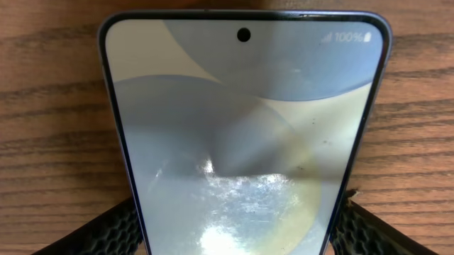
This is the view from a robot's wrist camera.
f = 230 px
Depth aside, aligning with the phone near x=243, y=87 needs a move of 5 millimeters to the right and 55 millimeters up.
The phone sits 61 millimeters from the camera.
